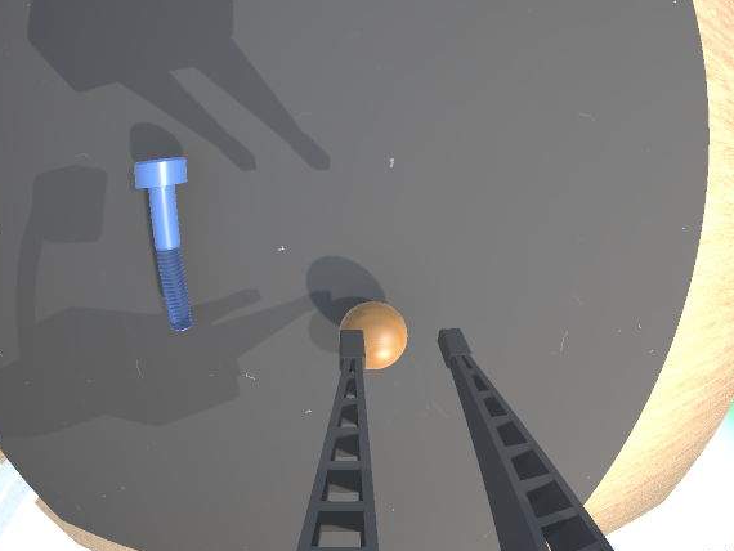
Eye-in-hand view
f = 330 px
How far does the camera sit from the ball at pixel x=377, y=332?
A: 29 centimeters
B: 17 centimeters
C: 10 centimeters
B
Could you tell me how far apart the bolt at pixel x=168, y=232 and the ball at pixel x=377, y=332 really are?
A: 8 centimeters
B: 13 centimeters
B
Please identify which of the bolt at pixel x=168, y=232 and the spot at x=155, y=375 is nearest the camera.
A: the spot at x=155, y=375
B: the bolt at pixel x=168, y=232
B
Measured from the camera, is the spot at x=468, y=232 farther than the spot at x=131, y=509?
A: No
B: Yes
A
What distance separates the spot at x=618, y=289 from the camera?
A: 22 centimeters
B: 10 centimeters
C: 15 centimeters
A
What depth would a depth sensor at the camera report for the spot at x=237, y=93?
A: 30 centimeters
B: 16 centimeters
B
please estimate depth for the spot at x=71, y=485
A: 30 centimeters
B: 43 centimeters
A
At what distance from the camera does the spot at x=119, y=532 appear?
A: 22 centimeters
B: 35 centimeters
B
